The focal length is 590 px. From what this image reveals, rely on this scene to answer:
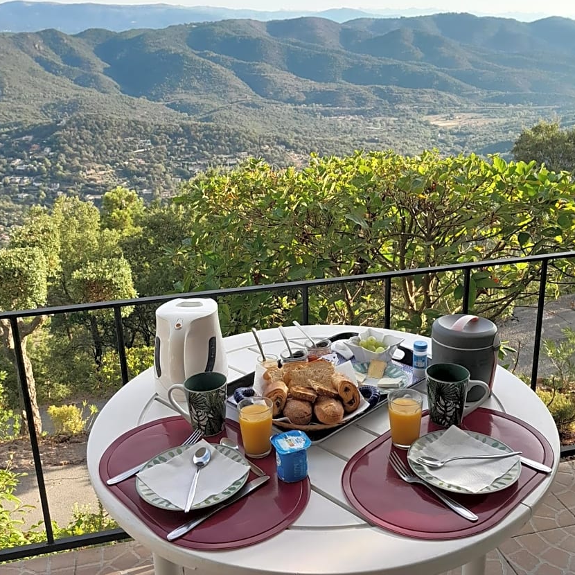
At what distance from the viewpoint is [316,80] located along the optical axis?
18.0 meters

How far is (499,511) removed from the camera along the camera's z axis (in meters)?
0.85

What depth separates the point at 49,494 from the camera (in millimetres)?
6427

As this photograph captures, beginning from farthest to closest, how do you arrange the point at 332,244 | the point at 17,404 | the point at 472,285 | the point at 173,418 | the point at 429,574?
the point at 17,404 > the point at 332,244 > the point at 472,285 > the point at 173,418 > the point at 429,574

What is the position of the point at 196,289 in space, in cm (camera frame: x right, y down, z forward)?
(-47, 1, 307)

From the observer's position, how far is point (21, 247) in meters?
10.5

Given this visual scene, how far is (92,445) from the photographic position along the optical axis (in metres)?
1.05

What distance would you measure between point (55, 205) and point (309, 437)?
46.6ft

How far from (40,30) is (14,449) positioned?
59.4 feet

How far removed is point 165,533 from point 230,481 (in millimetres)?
124

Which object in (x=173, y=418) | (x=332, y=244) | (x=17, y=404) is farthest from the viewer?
(x=17, y=404)

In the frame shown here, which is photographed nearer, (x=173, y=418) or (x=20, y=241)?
(x=173, y=418)

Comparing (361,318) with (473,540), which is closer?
(473,540)

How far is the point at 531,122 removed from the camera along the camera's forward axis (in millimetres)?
12050

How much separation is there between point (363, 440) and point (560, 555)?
0.97 m

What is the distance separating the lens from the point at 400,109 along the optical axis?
51.3 ft

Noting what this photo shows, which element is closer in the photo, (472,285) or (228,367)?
(228,367)

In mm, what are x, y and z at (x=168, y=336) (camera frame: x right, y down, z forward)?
(-232, 95, 1155)

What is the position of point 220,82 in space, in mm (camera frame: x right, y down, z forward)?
(-2114, -6504, 18570)

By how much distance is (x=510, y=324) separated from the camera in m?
5.86

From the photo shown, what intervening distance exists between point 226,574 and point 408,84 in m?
17.4

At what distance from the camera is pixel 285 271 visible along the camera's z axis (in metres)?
3.20

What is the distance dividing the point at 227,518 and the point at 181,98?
18.3 metres
